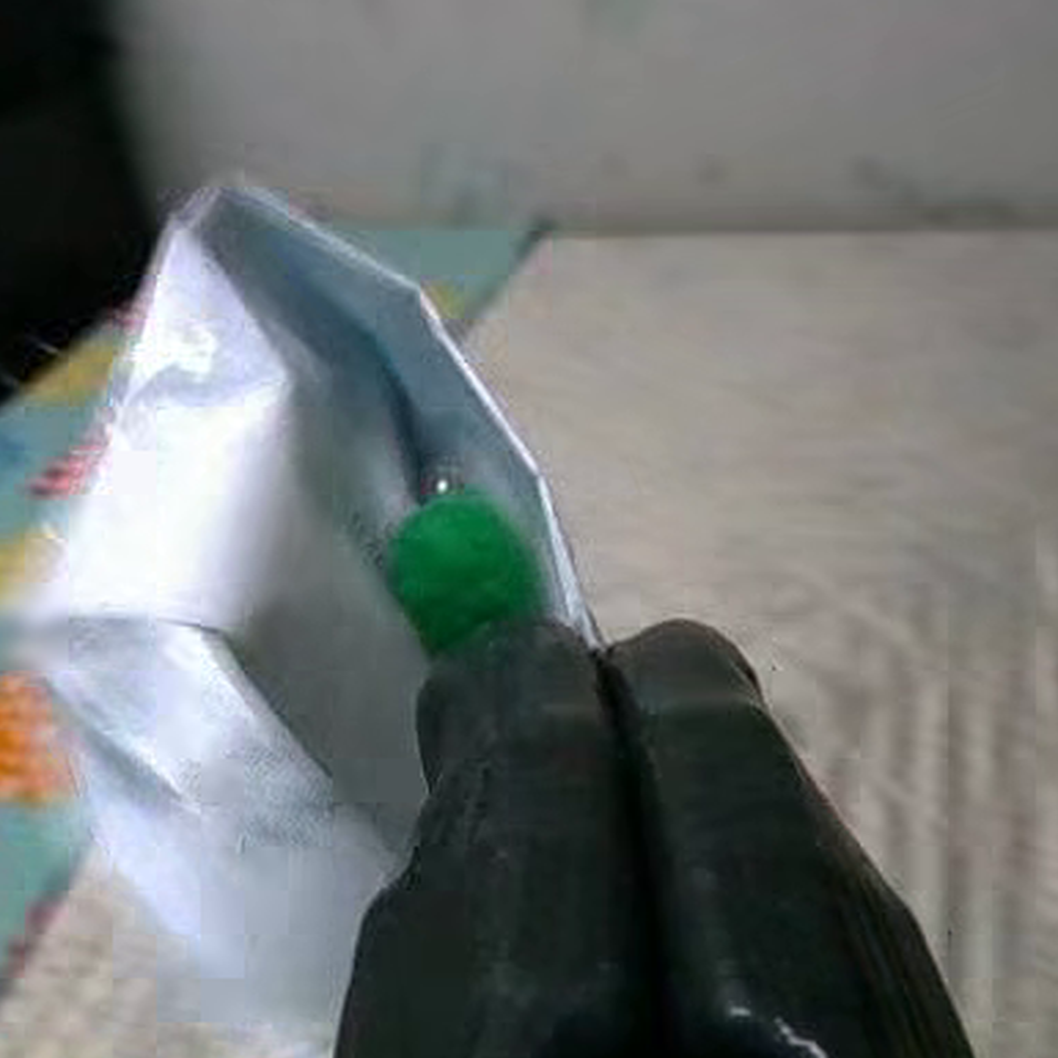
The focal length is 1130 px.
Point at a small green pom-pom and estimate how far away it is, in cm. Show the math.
Location: (463, 572)
Opposite edges: (393, 593), (523, 541)
Apparent size = sqrt((523 - 393)^2 + (593 - 541)^2) = 140 px
Real size: about 1.5 cm
Distance = focal length * real size / apparent size = 1130 * 1.5 / 140 = 12.1 cm
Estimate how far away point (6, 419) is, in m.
1.11
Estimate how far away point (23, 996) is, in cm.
57.4
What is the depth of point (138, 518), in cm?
10.6
